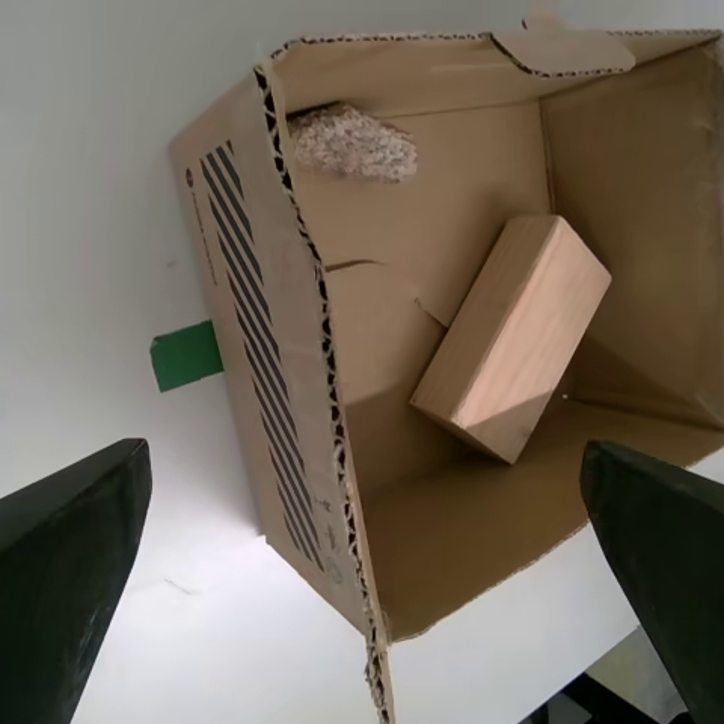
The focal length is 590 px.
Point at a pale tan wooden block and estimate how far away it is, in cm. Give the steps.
Location: (500, 362)
Edge pixels: (460, 436), (571, 230)
Size in pixels = √((571 - 460)² + (436 - 230)²) = 234 px
Real size ≈ 12.5 cm
Distance = focal length · real size / size in pixels = 590 · 12.5 / 234 = 31.5 cm
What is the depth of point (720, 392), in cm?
31.3
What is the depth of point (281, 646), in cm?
32.3
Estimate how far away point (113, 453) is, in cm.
9.6
